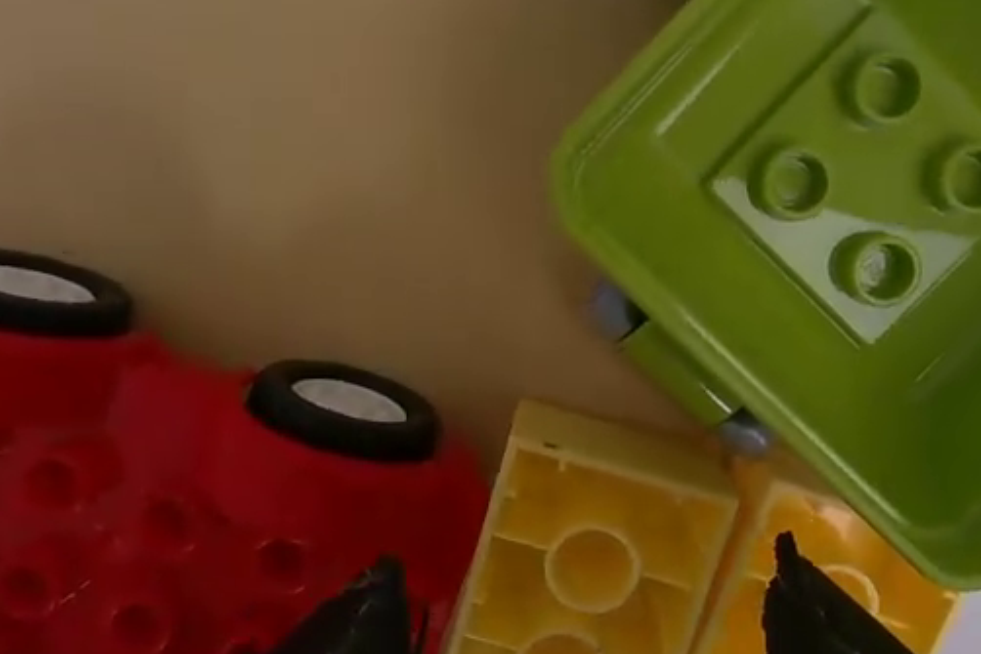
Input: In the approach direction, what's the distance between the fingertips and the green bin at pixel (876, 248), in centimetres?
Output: 2.4 centimetres
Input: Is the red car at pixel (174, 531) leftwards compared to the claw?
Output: Yes
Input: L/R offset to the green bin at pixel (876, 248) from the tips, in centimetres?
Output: Right: 3.8 centimetres
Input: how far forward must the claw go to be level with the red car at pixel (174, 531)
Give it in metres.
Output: 0.009 metres
